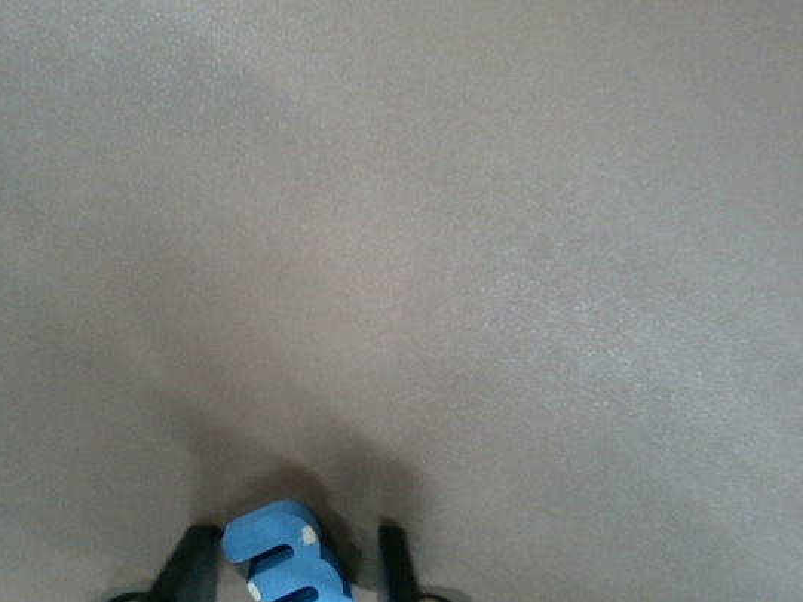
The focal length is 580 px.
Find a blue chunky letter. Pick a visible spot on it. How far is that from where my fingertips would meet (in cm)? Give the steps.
Where the fingertips would meet: at (296, 579), depth ≈ 16.4 cm
Blue chunky letter: at (288, 573), depth ≈ 14.2 cm
Ahead = object depth − fingertip depth = 14.2 − 16.4 = -2.2 cm
Right of the fingertips ≈ -0.1 cm
Down from the fingertips ≈ -1.0 cm
Total distance = √(ahead² + right² + down²) = √((-2.2)² + (-0.1)² + (-1.0)²) = 2.4 cm
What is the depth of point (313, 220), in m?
0.134
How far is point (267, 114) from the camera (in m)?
0.129
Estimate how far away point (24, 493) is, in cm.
15.0
